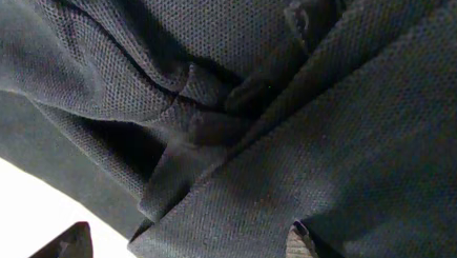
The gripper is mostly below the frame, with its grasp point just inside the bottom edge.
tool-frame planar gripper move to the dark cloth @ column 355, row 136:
36 millimetres to the right, then 39 millimetres up
